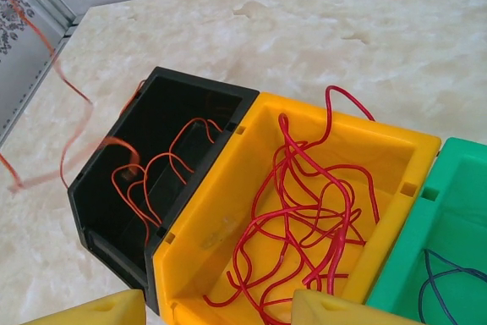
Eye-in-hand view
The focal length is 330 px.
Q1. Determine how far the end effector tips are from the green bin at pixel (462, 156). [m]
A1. 0.153

